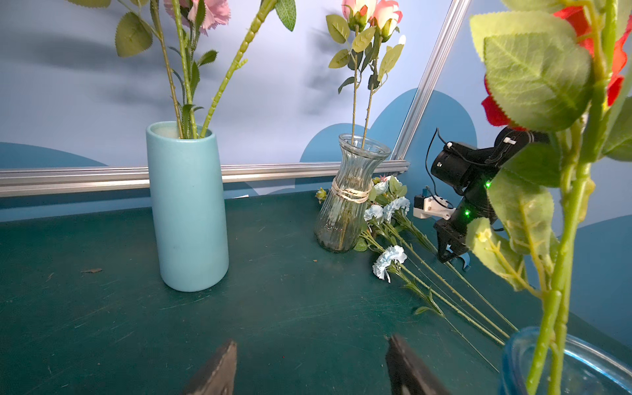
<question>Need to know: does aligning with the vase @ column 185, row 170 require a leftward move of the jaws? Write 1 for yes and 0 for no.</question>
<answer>1</answer>
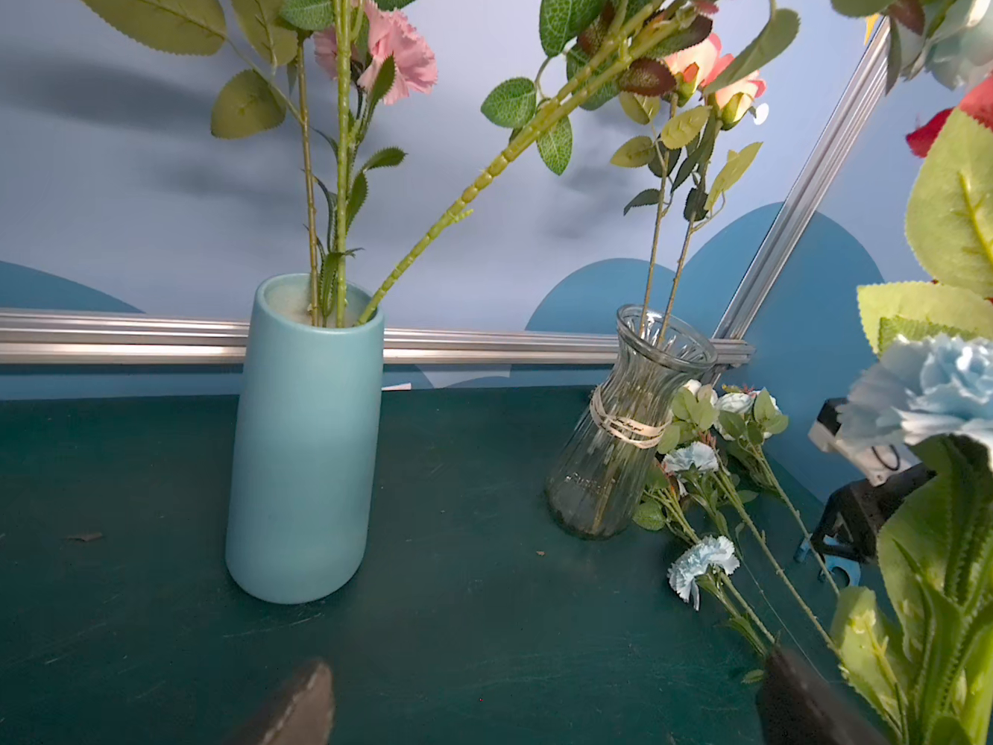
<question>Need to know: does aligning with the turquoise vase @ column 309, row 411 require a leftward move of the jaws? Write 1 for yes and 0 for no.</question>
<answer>1</answer>
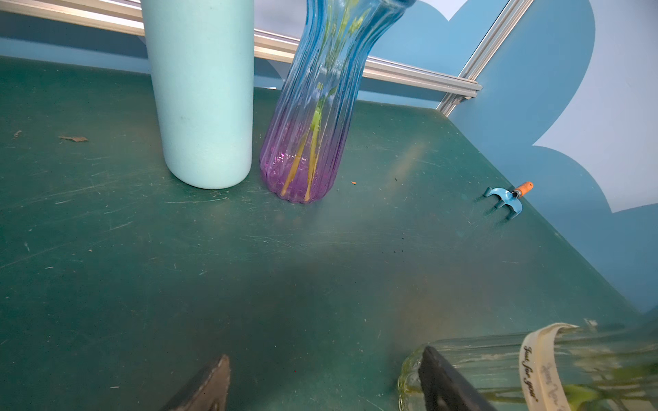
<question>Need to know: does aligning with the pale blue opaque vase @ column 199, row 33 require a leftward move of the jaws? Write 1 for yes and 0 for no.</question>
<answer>1</answer>
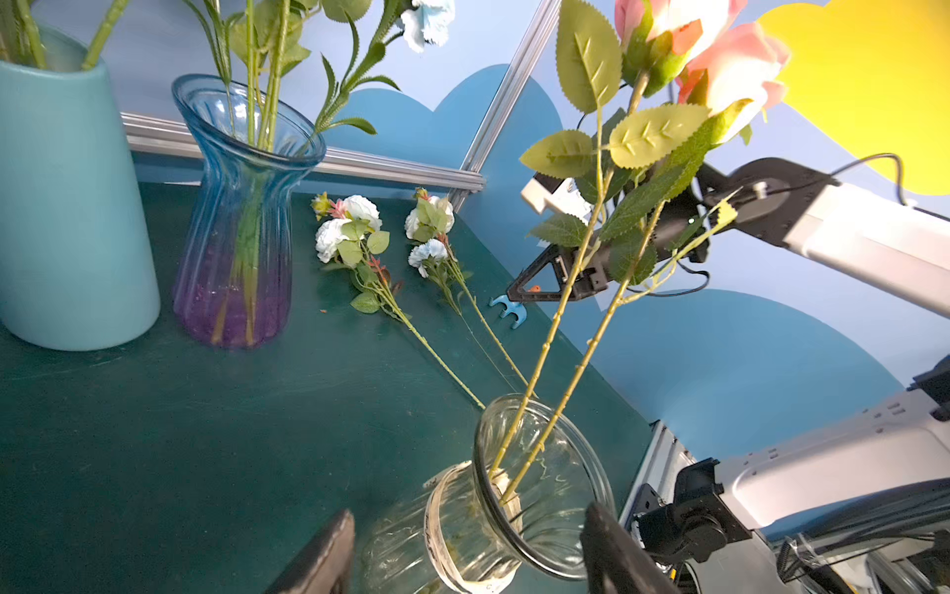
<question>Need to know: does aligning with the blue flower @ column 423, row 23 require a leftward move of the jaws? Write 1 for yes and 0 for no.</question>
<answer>1</answer>
